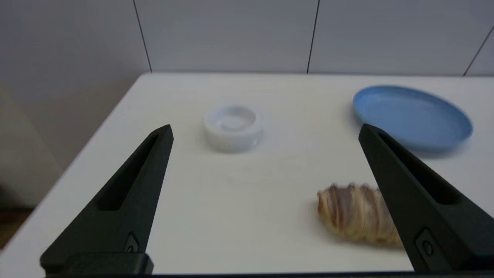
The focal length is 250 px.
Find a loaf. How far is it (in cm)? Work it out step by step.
Location: (353, 212)
Edge pixels: (357, 241), (365, 183)
Apparent size = √((365 − 357)² + (241 − 183)²) = 59 px
Actual size ≈ 6.9 cm
Distance from the camera = focal length × actual size ÷ apparent size = 250 × 6.9 ÷ 59 = 29.2 cm
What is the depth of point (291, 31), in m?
0.567
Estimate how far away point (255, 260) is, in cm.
27.5
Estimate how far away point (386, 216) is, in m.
0.272
